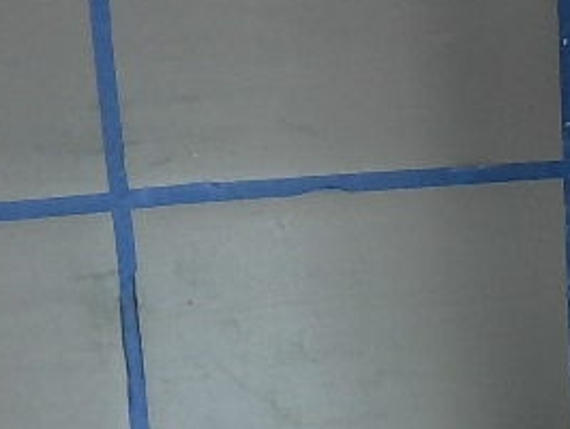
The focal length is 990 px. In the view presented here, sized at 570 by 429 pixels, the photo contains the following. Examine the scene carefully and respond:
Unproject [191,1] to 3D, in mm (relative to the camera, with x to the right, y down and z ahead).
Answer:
(-47, -110, 527)

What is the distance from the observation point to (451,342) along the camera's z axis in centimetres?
53.3

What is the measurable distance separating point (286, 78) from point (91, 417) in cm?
21.1

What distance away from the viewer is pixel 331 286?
0.535 m

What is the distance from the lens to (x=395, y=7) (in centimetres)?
52.1

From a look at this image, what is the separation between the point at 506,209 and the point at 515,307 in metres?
0.054

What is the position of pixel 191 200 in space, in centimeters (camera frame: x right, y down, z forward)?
(-4.9, -0.7, 53.6)

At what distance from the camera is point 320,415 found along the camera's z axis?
0.541 meters

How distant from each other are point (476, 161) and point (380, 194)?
54 millimetres

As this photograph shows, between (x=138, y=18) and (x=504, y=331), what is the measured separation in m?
0.255

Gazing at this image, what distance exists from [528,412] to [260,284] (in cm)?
16.4

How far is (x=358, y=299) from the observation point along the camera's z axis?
1.753 ft

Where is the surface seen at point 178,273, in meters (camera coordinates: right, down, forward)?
(-0.056, 0.032, 0.539)

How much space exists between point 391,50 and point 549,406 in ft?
0.697

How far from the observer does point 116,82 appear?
0.533 m

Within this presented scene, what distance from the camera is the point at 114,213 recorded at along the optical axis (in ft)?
1.767

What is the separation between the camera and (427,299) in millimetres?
532

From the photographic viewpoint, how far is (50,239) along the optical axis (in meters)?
0.542
